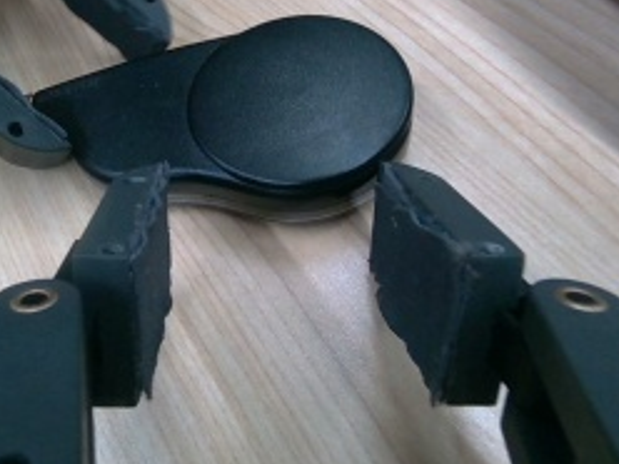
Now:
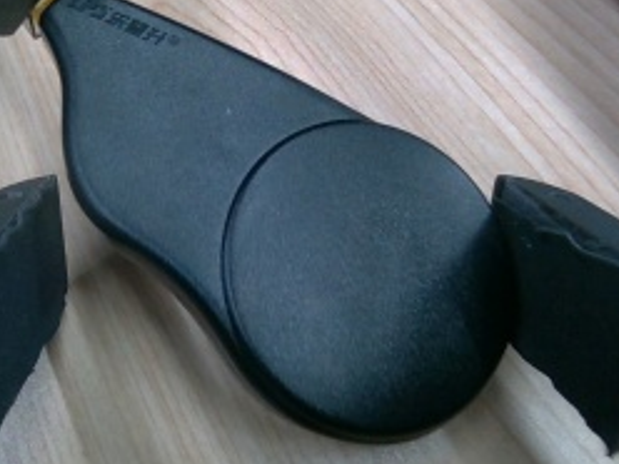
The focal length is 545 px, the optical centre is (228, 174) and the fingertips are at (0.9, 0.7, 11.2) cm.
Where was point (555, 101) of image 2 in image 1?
[491, 48]
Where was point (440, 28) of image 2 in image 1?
[382, 4]
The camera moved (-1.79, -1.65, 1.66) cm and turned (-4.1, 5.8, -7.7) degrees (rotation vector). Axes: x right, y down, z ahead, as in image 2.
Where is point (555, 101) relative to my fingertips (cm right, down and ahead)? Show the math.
Same point in image 1: (491, 48)
Lens distortion: small
With the camera's turn undone = (491, 48) rotated by (4.1, -5.8, 7.7) degrees = (446, 45)
Shift in x = 446 - 555 = -109 px
Pixels from centre = 446 - 228 = 218 px
Depth = (focal length · move right - pixels from centre · move ahead) / shift = (545 · (-1.79) - 218 · 1.66) / (-109) = (-975.55 - 361.88) / (-109) = -1337.43 / (-109) = 12.3 cm
Right of the camera = (x - centre x) · depth / focal length = (555 - 228) · 12.3 / 545 = 7.4 cm
Down from the camera = (y - centre y) · depth / focal length = (101 - 174) · 12.3 / 545 = -1.6 cm
Offset = (right, down, depth) - fingertips = (7.4, -1.6, 12.3) - (0.9, 0.7, 11.2) = (6.5, -2.3, 1.1) cm
Would the fingertips close on that exact spot? no
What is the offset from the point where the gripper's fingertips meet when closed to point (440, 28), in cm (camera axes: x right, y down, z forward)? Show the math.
Same point in image 1: (382, 4)
Lens distortion: small
With the camera's turn undone = (382, 4) rotated by (4.1, -5.8, 7.7) degrees = (351, -16)
Shift in x = 351 - 440 = -89 px
Pixels from centre = 351 - 228 = 123 px
Depth = (focal length · move right - pixels from centre · move ahead) / shift = (545 · (-1.79) - 123 · 1.66) / (-89) = (-975.55 - 204.18) / (-89) = -1179.73 / (-89) = 13.3 cm
Right of the camera = (x - centre x) · depth / focal length = (440 - 228) · 13.3 / 545 = 5.2 cm
Down from the camera = (y - centre y) · depth / focal length = (28 - 174) · 13.3 / 545 = -3.6 cm
Offset = (right, down, depth) - fingertips = (5.2, -3.6, 13.3) - (0.9, 0.7, 11.2) = (4.3, -4.3, 2.1) cm
Would the fingertips close on that exact spot? no
